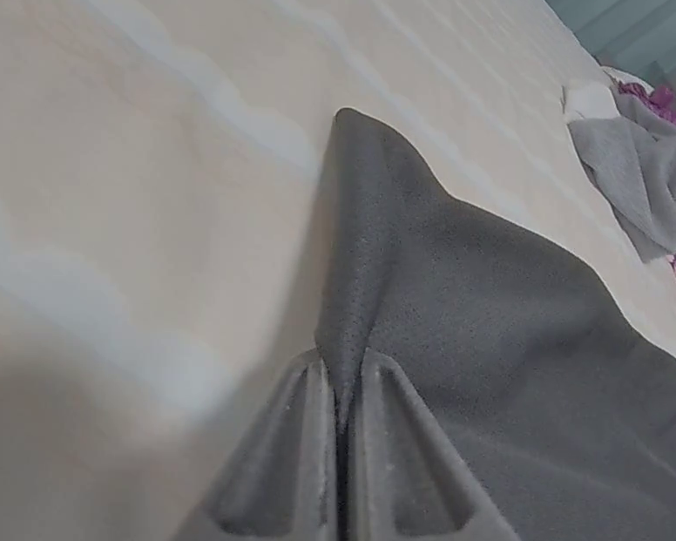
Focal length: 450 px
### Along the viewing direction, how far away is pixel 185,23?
127 millimetres

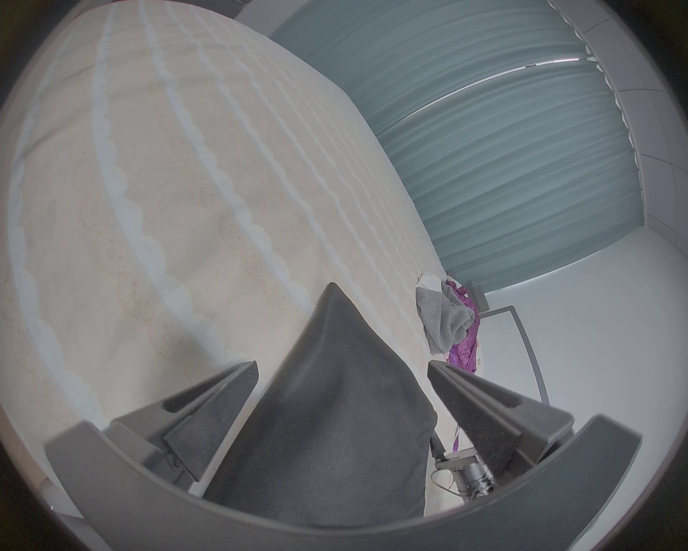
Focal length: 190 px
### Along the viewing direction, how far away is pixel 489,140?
940 millimetres

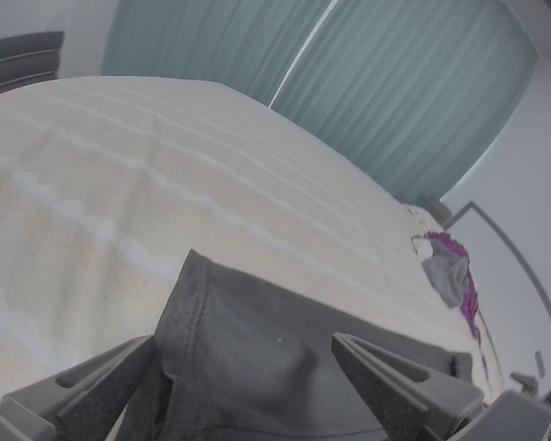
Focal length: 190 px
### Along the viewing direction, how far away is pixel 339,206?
377 millimetres

